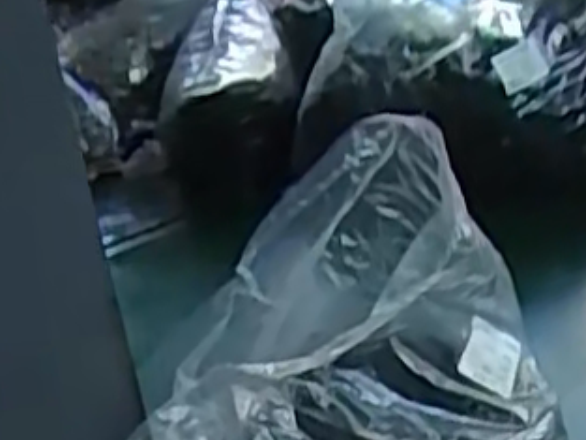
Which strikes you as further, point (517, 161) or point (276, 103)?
point (276, 103)

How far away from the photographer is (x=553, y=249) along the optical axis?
3.040ft

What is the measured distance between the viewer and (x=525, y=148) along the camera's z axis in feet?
2.830

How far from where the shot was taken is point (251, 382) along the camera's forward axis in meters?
0.491

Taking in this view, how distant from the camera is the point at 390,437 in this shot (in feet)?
1.647

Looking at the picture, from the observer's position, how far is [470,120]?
84.9 cm

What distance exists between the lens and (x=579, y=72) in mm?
877

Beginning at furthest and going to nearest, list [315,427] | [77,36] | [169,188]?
[77,36]
[169,188]
[315,427]

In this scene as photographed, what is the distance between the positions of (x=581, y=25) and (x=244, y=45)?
30.9 centimetres

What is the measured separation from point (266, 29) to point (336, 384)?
0.618 meters

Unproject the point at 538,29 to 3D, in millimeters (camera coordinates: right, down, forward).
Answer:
(188, -146, 880)

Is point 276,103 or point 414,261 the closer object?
point 414,261

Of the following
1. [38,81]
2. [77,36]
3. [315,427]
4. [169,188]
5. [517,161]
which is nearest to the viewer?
[38,81]

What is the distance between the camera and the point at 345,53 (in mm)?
940

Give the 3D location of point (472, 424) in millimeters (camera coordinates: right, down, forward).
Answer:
(83, 94, 523)

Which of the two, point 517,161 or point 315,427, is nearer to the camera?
point 315,427

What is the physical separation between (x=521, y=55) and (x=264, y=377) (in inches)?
18.05

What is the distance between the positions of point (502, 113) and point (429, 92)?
0.057m

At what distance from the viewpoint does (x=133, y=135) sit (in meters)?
1.179

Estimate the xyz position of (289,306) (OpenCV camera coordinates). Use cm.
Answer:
(-0.2, 3.7, 49.6)

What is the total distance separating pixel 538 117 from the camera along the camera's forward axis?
864 millimetres

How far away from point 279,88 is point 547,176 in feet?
0.844

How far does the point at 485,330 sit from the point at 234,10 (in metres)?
0.621
